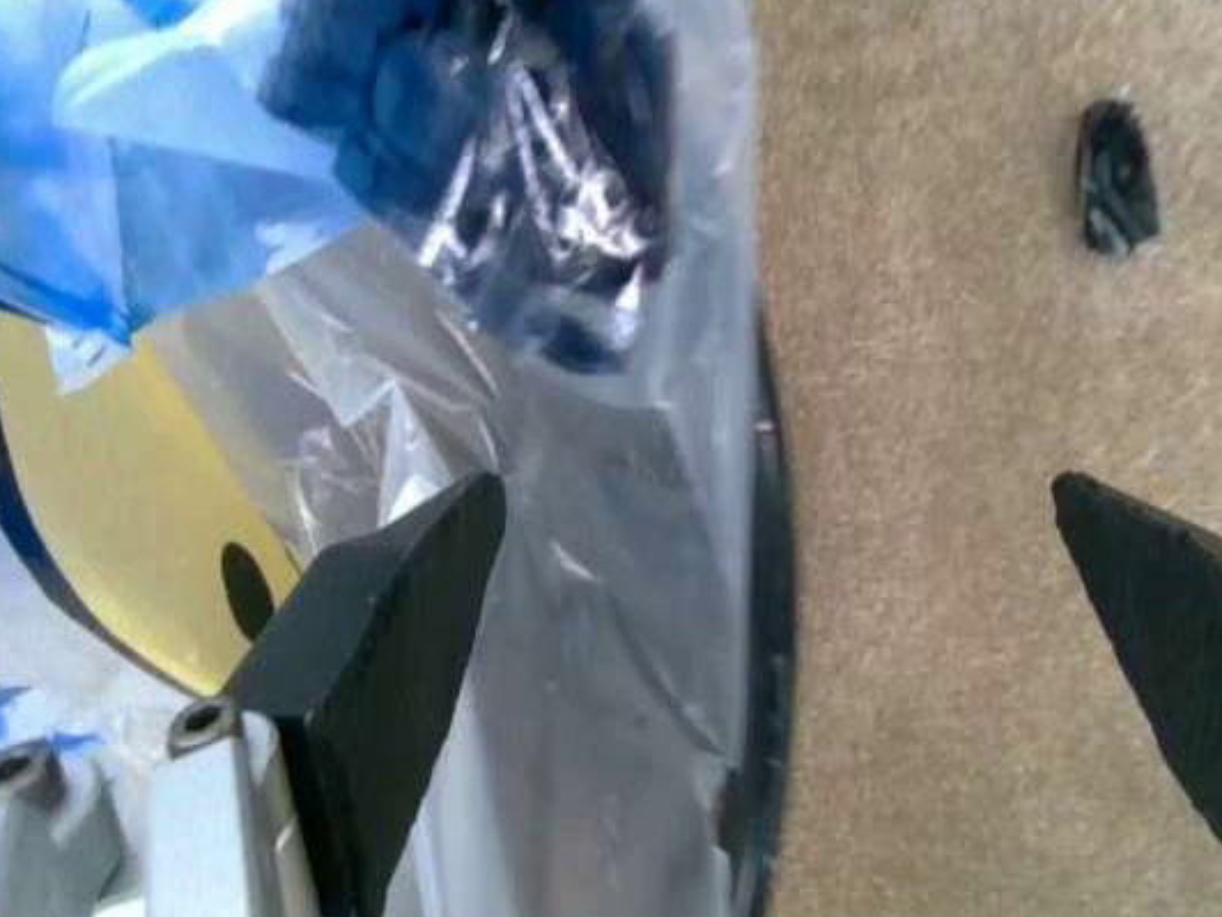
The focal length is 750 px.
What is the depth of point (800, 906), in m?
0.374
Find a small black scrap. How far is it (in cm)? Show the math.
Location: (1112, 166)
Edge pixels: (1077, 182), (1152, 173)
Span in pixels = sqrt((1152 - 1077)^2 + (182 - 173)^2) = 76 px
Real span: about 3.2 cm
Distance from the camera = focal length * real span / span in pixels = 750 * 3.2 / 76 = 31.6 cm
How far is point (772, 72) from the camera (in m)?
0.380
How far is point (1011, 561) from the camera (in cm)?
35.1
